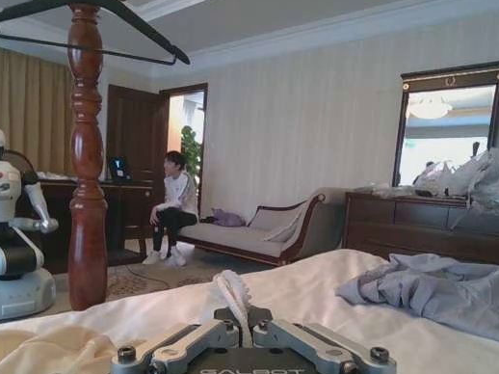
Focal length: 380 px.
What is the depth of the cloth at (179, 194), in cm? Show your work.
Real span ~ 40.0 cm
Opposite edges: (177, 208), (184, 171)
Span in pixels = sqrt((184 - 177)**2 + (208 - 171)**2) = 38 px
Distance from the camera = focal length * real span / span in pixels = 380 * 40.0 / 38 = 400.0 cm
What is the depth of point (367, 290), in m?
0.945
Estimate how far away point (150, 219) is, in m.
3.976
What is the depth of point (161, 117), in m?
5.355
